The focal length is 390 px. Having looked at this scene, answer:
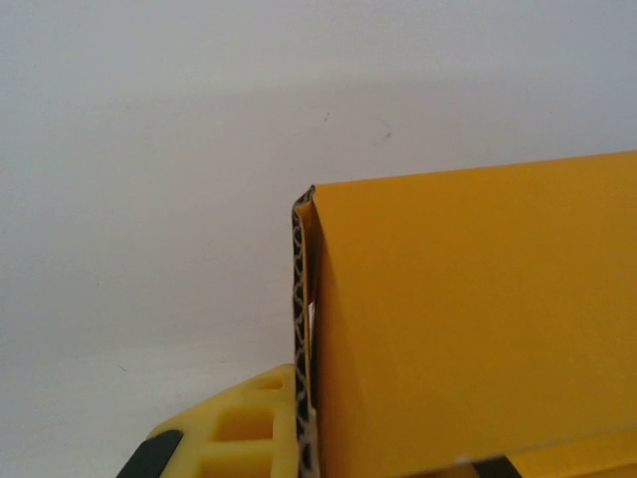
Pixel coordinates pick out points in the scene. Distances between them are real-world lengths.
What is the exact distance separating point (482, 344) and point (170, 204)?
0.586ft

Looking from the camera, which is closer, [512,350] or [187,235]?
[512,350]

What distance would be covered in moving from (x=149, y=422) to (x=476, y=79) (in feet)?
0.889

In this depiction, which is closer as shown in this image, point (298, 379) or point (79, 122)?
point (298, 379)

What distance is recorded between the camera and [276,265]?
203 mm

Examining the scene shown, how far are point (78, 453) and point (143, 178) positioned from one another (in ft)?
0.437

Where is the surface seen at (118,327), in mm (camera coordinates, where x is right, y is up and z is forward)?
(-94, -42, 187)

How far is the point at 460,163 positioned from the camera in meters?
0.232

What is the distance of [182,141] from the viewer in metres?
0.217

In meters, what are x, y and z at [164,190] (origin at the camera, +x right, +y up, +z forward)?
(-0.080, 0.026, 0.208)

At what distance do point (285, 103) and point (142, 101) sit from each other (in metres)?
0.081

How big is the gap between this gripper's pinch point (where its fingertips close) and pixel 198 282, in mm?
121

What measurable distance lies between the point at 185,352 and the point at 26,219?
106 millimetres

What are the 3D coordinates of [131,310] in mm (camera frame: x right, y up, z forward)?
(-89, -35, 189)

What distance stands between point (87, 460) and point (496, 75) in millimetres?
312

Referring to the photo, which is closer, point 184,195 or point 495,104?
point 184,195

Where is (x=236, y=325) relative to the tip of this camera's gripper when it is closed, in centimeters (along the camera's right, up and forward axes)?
(-4.1, -0.8, 10.0)

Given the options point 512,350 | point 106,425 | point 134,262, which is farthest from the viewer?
point 134,262

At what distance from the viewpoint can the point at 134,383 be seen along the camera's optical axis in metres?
0.180

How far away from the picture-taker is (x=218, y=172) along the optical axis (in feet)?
0.704

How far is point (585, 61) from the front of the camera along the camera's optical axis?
26.7cm

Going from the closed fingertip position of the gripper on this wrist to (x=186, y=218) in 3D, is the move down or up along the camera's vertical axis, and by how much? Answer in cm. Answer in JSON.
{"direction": "up", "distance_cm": 4.5}

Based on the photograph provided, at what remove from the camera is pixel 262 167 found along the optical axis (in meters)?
0.218

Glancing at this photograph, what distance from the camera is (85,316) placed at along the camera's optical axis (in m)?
0.186

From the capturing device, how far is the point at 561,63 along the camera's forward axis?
10.40 inches

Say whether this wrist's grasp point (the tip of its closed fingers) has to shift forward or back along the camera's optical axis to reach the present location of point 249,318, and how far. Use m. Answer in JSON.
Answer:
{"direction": "forward", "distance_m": 0.101}

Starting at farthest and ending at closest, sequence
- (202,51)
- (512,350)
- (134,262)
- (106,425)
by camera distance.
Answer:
(202,51) → (134,262) → (106,425) → (512,350)
